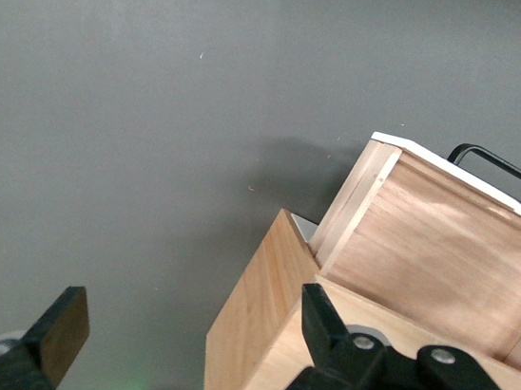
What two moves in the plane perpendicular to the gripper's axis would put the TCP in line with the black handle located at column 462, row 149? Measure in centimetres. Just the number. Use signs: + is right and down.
(26.6, -6.4)

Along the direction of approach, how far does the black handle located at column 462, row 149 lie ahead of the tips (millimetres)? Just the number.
229

